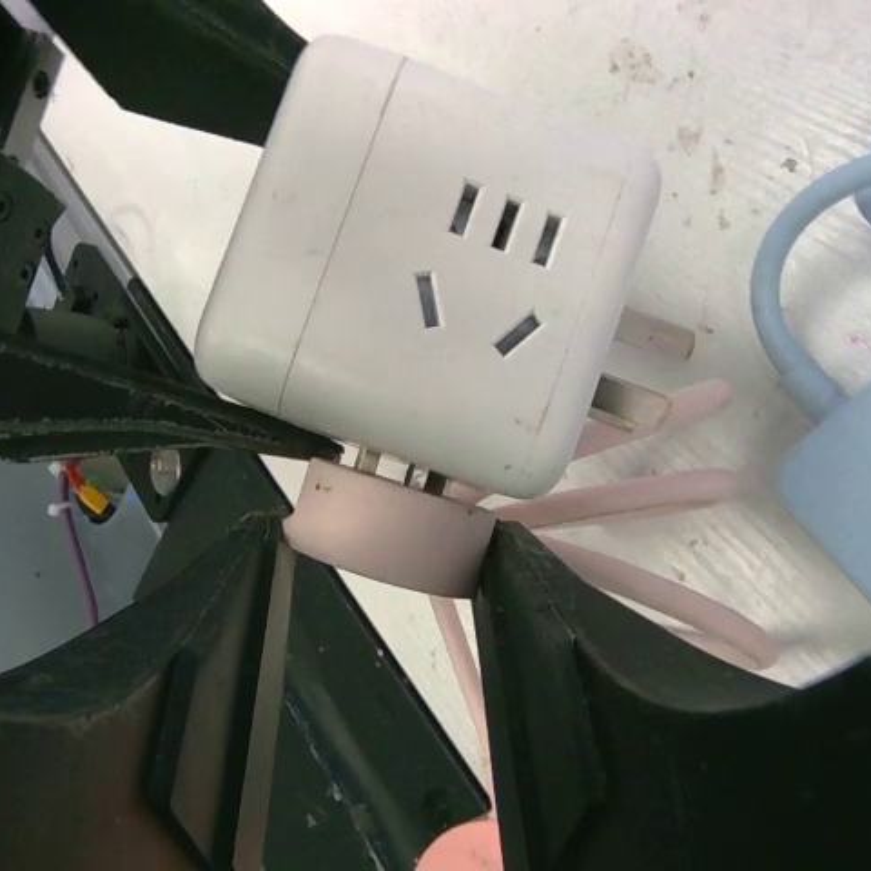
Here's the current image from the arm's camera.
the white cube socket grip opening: 5.6 cm
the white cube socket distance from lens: 11.0 cm
